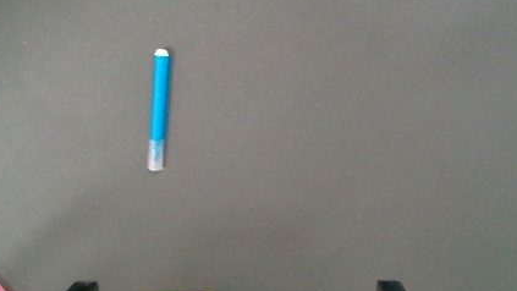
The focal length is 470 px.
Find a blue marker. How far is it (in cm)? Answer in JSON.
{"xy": [157, 130], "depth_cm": 51.2}
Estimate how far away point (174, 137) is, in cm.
52.4
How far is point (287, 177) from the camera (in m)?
0.536
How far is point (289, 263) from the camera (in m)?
0.559
